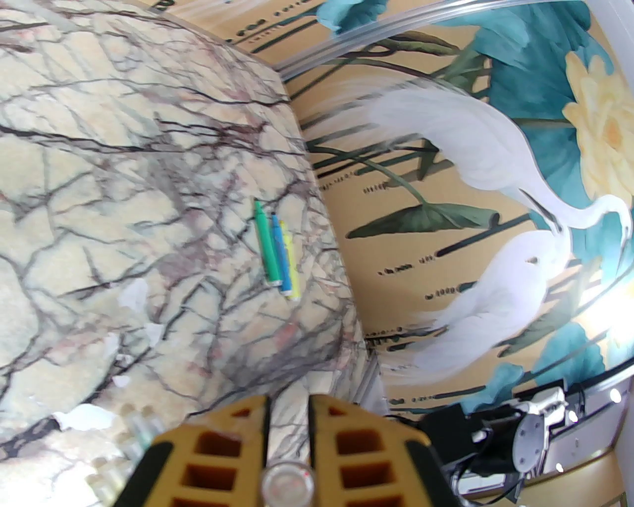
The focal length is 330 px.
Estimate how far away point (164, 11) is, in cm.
38.4
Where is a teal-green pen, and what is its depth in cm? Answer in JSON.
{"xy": [263, 228], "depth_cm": 44.7}
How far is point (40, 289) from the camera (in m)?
0.179
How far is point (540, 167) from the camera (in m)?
0.547
